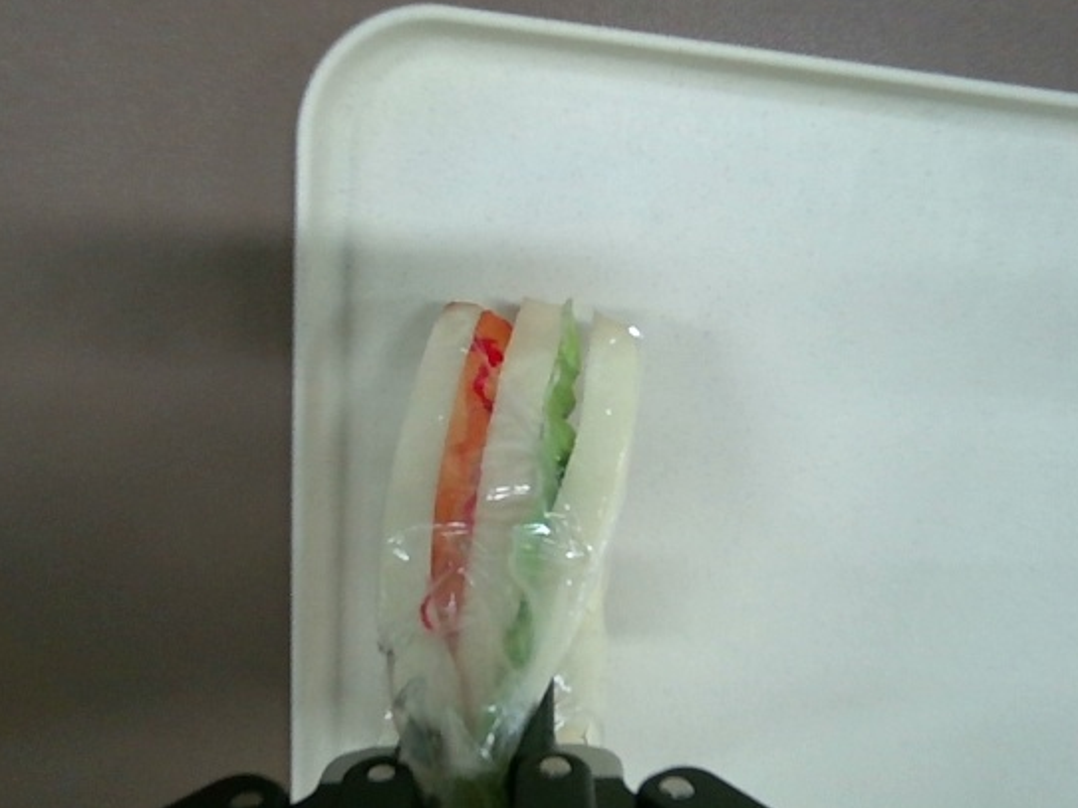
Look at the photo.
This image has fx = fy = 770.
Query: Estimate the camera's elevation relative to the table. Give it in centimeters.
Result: 21.6 centimeters
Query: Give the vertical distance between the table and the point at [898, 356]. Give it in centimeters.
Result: 0.0 centimeters
